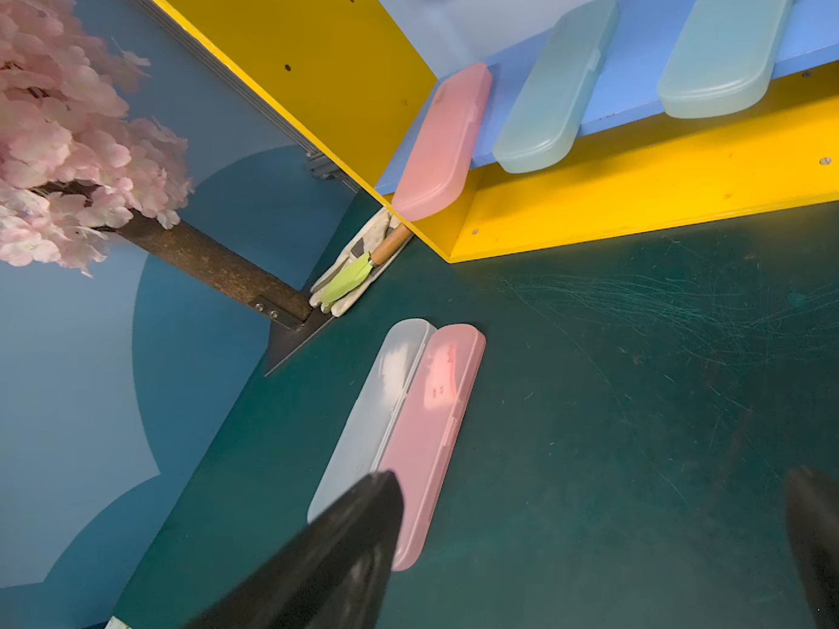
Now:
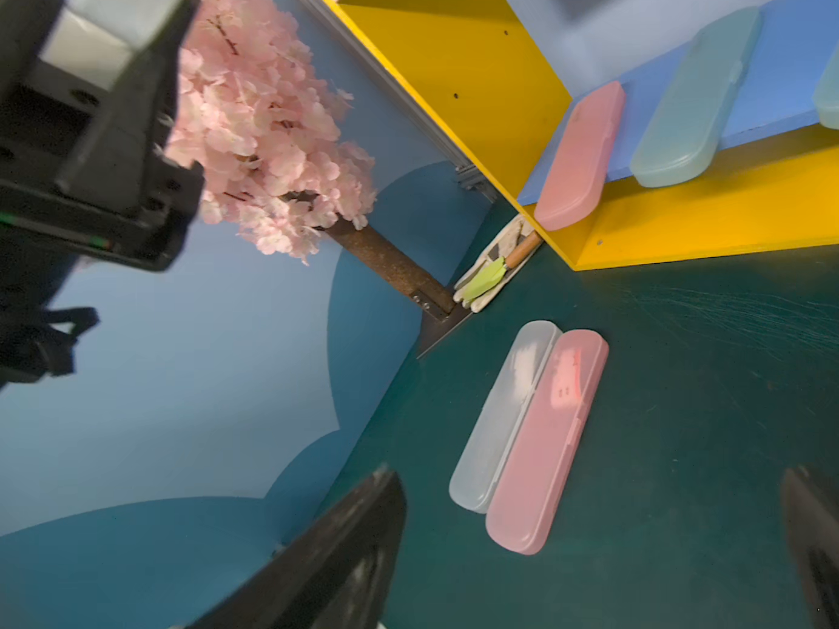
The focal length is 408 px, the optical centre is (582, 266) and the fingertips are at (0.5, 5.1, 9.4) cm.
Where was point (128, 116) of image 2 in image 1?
out of view
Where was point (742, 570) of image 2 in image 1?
[612, 536]
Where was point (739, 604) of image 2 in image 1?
[610, 569]
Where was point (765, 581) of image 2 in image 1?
[632, 542]
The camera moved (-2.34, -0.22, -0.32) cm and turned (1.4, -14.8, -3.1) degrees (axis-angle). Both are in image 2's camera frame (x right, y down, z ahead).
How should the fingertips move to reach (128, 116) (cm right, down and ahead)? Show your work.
In image 1: out of view, so can't triangulate
Depth ≈ 16.8 cm
Right of the camera ≈ -18.8 cm
Down from the camera ≈ -5.7 cm
From the fingertips = (right, down, depth) − fingertips = (-18.8, -5.7, 16.8) − (0.5, 5.1, 9.4) = (-19.3, -10.8, 7.4) cm
Between the fingers? no
